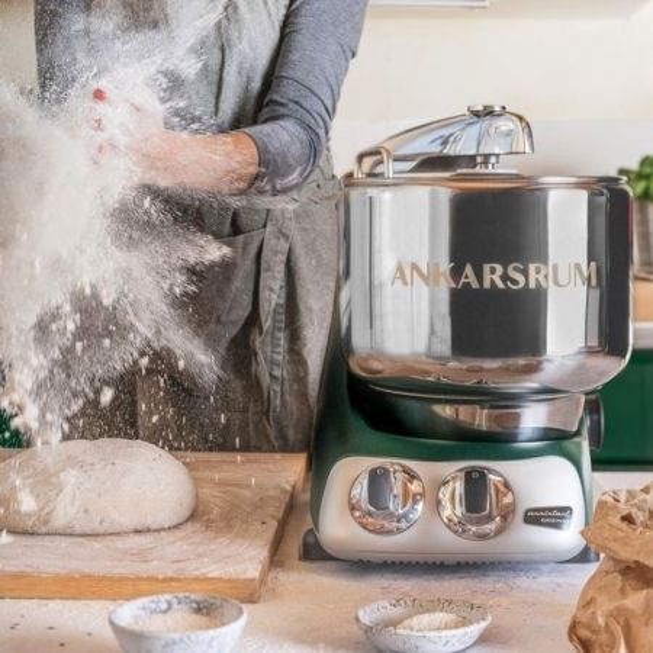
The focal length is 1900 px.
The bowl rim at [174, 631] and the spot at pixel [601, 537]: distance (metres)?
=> about 0.30 m
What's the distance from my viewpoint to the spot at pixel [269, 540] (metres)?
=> about 1.59 m
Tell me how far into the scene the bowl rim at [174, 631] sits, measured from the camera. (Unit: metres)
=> about 1.32 m
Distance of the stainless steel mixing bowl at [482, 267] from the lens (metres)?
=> about 1.42 m
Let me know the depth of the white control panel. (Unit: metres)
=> about 1.51 m
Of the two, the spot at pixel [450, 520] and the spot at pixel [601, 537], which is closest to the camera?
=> the spot at pixel [601, 537]
